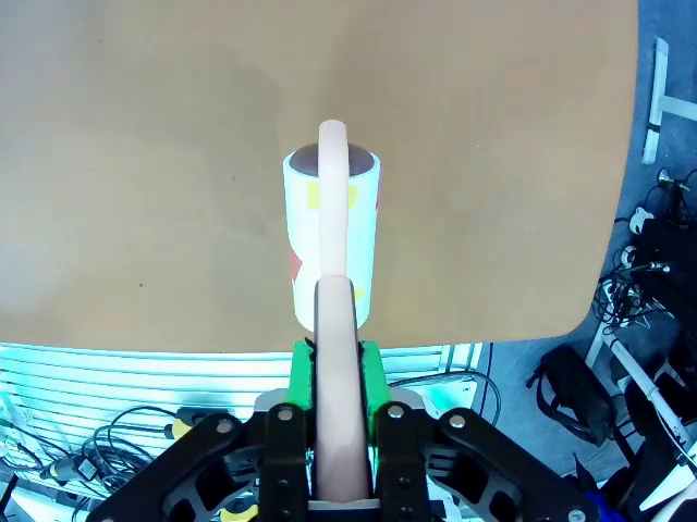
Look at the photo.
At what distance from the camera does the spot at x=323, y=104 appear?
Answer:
It's about 275mm away.
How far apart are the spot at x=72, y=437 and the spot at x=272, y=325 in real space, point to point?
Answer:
About 554mm, straight-line.
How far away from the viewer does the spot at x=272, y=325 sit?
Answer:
About 359mm from the camera.
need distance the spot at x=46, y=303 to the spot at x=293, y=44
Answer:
The distance is about 358mm.
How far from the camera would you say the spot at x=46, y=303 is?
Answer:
334mm from the camera.
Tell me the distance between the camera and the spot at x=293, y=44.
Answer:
252mm from the camera.
